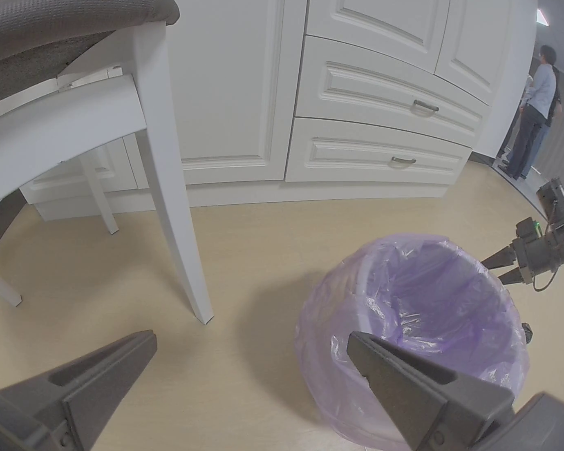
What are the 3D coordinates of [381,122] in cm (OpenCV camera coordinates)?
(27.9, -28.0, 53.2)

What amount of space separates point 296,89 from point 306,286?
437 millimetres

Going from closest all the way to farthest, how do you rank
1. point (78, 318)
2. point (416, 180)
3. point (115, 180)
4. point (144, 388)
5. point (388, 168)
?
1. point (144, 388)
2. point (78, 318)
3. point (115, 180)
4. point (388, 168)
5. point (416, 180)

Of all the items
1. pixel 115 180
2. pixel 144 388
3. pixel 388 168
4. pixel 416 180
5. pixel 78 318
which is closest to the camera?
pixel 144 388

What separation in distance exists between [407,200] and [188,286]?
0.845 metres

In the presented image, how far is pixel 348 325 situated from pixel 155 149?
21.0 cm

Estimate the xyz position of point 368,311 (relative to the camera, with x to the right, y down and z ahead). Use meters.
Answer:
(0.074, 0.071, 0.167)

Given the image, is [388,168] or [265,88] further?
[388,168]

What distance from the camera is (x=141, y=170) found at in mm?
450

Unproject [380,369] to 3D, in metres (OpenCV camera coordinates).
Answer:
(0.038, 0.052, 0.066)

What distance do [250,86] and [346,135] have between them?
279mm

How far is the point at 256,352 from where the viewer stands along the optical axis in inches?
13.10

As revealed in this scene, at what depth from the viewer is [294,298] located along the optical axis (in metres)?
0.427

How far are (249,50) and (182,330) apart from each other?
55.5 cm

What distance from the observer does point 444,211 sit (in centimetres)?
79.2

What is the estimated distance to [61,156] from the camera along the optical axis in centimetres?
7.6

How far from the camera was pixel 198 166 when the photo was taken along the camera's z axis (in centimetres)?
49.4

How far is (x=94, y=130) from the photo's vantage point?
0.089m

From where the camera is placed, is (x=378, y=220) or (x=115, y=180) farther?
(x=378, y=220)

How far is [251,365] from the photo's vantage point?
0.315 meters

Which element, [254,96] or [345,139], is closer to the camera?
[254,96]

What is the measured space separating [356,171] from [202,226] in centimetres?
48.1

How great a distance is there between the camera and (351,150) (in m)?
0.574
